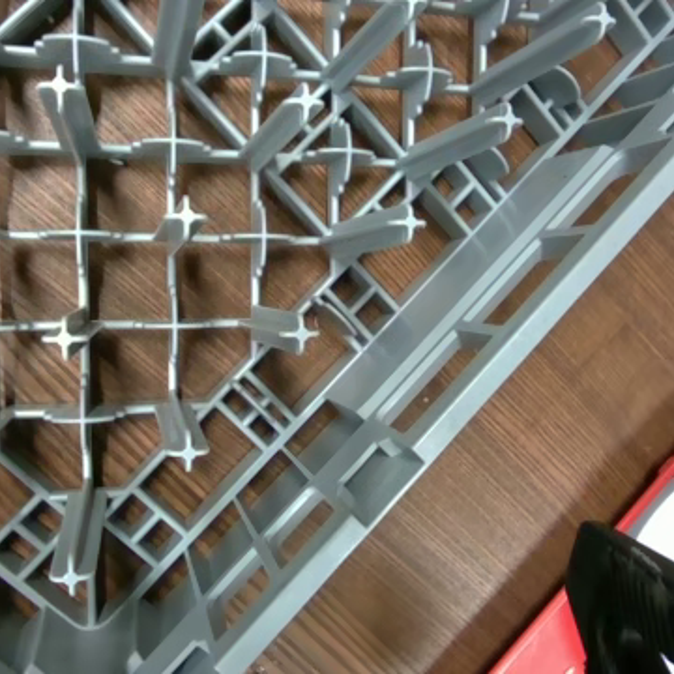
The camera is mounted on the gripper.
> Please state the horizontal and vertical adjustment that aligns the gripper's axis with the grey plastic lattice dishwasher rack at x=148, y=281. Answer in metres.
The in-plane displacement from the gripper axis to the grey plastic lattice dishwasher rack at x=148, y=281 amounts to 0.057 m left and 0.027 m down.
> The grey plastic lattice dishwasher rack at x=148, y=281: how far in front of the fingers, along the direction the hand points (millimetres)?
The grey plastic lattice dishwasher rack at x=148, y=281: 190 mm.
